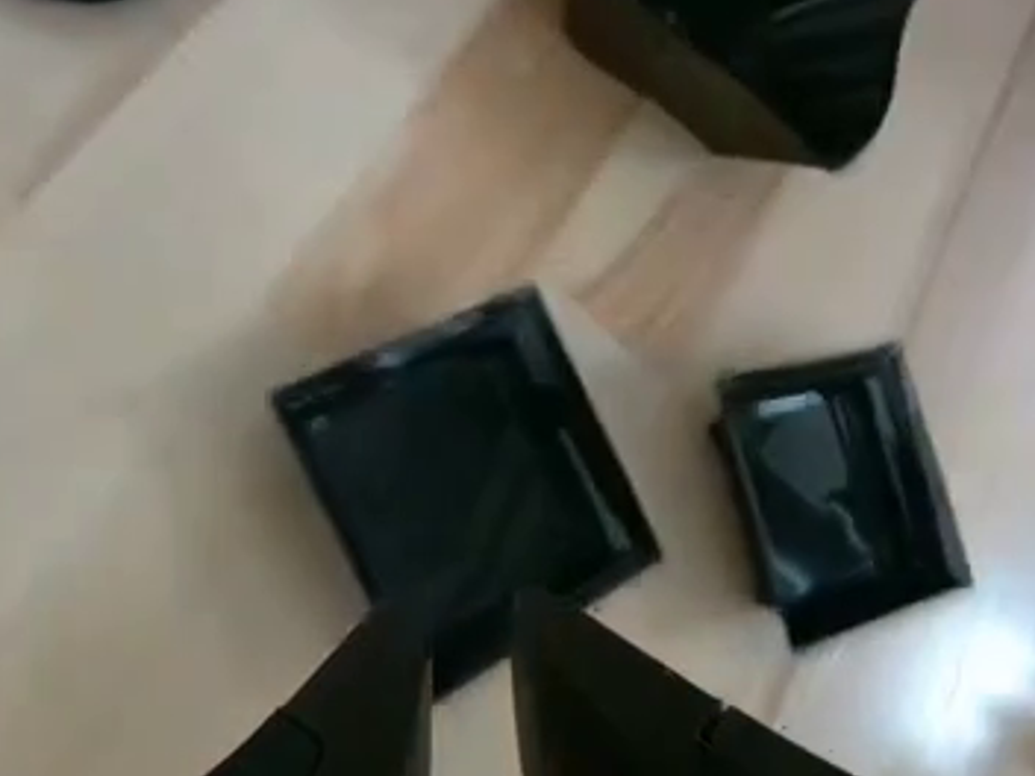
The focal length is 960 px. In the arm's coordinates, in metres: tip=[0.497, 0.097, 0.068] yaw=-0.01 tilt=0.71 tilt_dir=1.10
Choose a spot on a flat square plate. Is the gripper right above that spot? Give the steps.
Flat square plate: at (466, 483)
Spot straight below the gripper: (310, 677)
Offset right in the picture ≈ 0.027 m
Offset up in the picture ≈ 0.036 m
Picture right, in the arm's axes = (cos(yaw), sin(yaw)) = (cos(-0.01), sin(-0.01)) = (1.000, -0.010)
Picture up, in the arm's axes = (-sin(yaw), cos(yaw)) = (0.010, 1.000)
Move = offset right · picture right + offset up · picture up = 0.027 · (1.000, -0.010) + 0.036 · (0.010, 1.000) = (0.027, 0.036) m
Goal = tip + move = (0.497, 0.097) + (0.027, 0.036) = (0.524, 0.133) m
Length of the move = √(0.027² + 0.036²) = 0.045 m
Lined up (within 0.02 m)? 0.045 ≥ 0.02, so no
